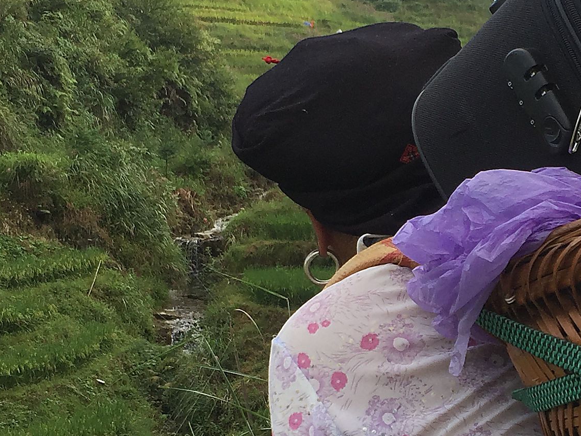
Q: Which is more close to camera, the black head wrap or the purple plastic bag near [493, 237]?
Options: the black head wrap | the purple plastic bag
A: the purple plastic bag
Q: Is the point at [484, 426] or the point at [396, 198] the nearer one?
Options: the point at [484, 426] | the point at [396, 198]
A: the point at [484, 426]
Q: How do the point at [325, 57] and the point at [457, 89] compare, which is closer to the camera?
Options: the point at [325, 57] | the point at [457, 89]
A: the point at [457, 89]
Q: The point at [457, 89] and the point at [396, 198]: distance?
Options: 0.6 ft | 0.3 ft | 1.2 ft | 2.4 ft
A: 1.2 ft
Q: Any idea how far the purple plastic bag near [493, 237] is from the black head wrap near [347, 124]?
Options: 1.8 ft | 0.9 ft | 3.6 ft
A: 1.8 ft
